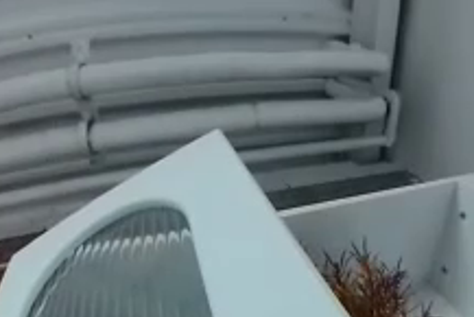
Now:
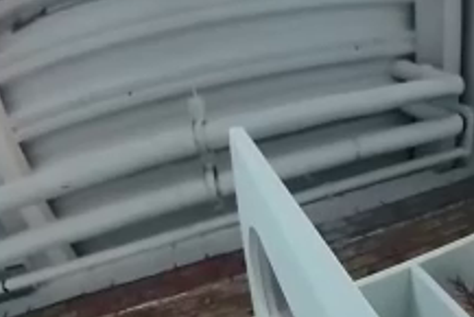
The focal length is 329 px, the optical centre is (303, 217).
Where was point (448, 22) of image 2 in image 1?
[385, 0]
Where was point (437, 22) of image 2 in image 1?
[373, 0]
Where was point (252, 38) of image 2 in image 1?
out of view
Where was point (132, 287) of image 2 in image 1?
out of view
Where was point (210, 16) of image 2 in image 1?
out of view
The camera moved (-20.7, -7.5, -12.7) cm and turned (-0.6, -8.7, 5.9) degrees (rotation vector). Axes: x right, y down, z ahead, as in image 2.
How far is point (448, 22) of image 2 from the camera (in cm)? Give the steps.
Match in image 1: (385, 0)
Lens distortion: too large to triangulate
Depth by eye ≈ 120.9 cm
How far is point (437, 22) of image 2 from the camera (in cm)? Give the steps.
Match in image 1: (373, 0)
Lens distortion: too large to triangulate
Depth by eye ≈ 124.3 cm
